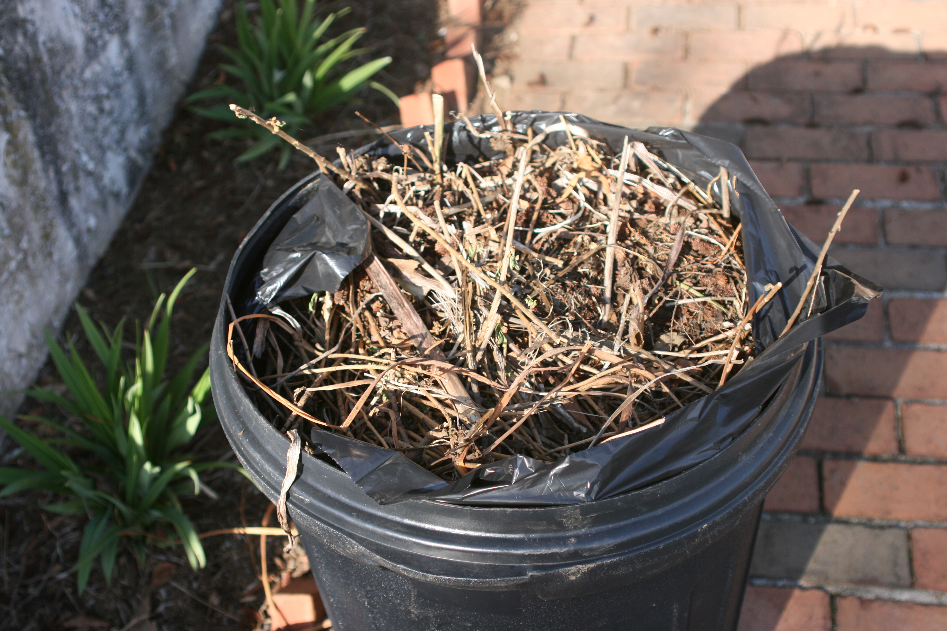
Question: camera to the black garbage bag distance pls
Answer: roughly 28.0 in

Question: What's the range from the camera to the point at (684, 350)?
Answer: roughly 32.2 in

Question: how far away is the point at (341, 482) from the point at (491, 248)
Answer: roughly 10.3 in

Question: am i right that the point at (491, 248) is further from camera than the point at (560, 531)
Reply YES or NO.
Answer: YES

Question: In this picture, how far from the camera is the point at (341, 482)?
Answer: roughly 28.9 in

